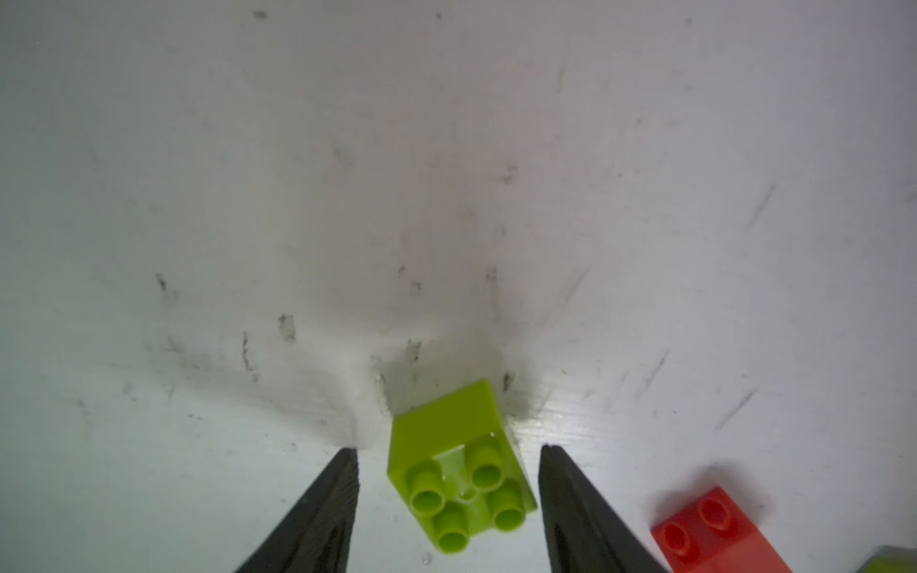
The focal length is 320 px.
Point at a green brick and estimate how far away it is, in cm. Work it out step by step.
Location: (456, 476)
Edge pixels: (400, 494), (512, 448)
Size in the image = sqrt((512 - 400)^2 + (494 - 448)^2) = 121 px
Physical size: about 3.1 cm
Depth = focal length * physical size / size in the image = 320 * 3.1 / 121 = 8.2 cm
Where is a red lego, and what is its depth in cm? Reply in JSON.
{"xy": [708, 540], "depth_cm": 11.6}
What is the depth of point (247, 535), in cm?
11.1
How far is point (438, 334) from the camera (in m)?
0.091
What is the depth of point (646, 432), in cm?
11.0
